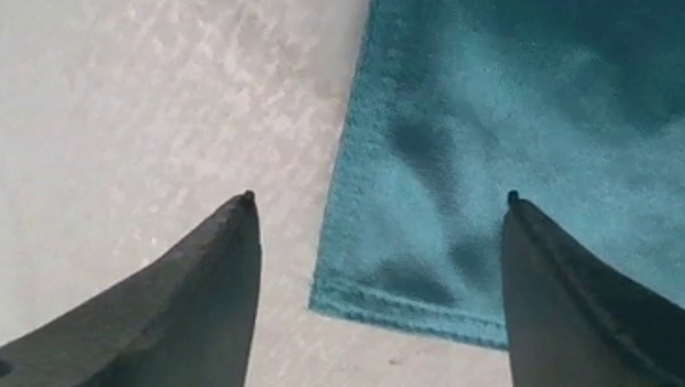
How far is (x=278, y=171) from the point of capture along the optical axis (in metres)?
0.18

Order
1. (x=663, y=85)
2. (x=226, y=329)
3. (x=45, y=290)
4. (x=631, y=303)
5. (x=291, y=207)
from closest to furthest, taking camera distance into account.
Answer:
1. (x=631, y=303)
2. (x=226, y=329)
3. (x=663, y=85)
4. (x=291, y=207)
5. (x=45, y=290)

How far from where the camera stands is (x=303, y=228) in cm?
19.4

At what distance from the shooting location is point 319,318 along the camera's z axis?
20.8 centimetres

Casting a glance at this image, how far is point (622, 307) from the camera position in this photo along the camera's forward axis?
9.4 cm

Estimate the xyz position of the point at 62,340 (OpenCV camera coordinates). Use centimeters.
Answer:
(-2.9, 1.5, 8.7)

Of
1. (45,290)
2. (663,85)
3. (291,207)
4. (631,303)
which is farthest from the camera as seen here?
(45,290)

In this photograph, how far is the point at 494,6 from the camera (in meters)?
0.15

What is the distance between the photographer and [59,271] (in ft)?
0.70

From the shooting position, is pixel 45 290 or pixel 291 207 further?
pixel 45 290

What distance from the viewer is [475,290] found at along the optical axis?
192 millimetres

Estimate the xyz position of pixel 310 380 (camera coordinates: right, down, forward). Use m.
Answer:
(-0.008, 0.049, 0.220)

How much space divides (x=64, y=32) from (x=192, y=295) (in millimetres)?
97

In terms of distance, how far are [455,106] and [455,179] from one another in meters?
0.02

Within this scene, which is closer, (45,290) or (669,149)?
(669,149)

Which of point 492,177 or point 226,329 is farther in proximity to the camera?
point 492,177

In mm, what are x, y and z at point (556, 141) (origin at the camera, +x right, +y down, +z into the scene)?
(45, -11, 169)

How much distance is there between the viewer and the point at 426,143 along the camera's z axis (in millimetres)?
173

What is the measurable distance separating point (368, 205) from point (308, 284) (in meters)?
0.03

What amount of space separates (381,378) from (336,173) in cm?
6.4

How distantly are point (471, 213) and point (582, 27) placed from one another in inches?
1.93

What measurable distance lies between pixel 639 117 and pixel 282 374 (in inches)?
4.53

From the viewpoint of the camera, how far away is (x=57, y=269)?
0.21 metres
